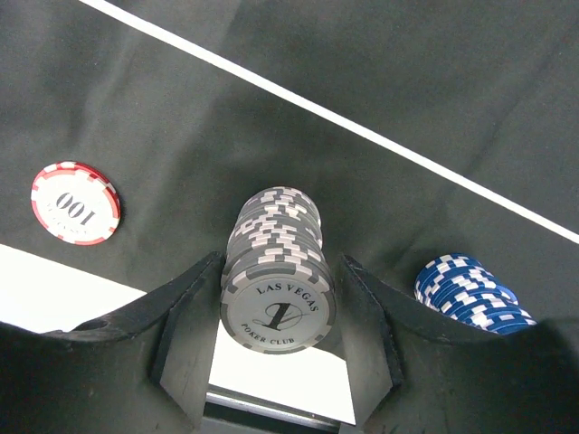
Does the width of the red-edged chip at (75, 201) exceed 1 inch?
yep

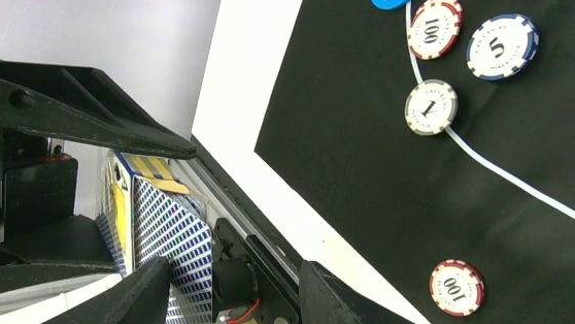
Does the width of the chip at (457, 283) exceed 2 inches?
nope

